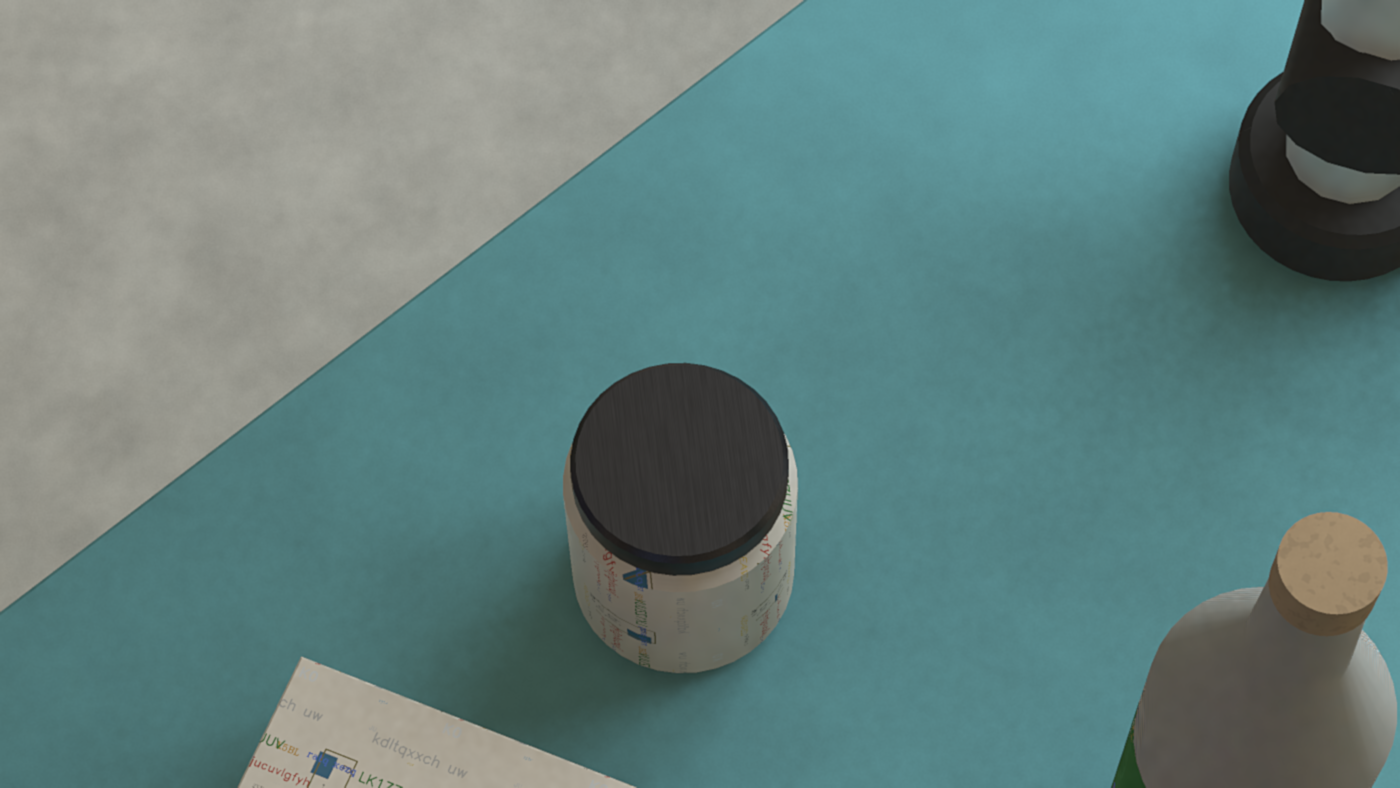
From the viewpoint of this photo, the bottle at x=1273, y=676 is 0.97 m away.
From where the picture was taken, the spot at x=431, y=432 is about 1.27 m away.
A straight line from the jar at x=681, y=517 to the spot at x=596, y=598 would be 0.07 m long.
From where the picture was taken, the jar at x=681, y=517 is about 1.14 m away.
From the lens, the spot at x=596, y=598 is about 1.19 m away.
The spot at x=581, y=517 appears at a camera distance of 1.15 m.
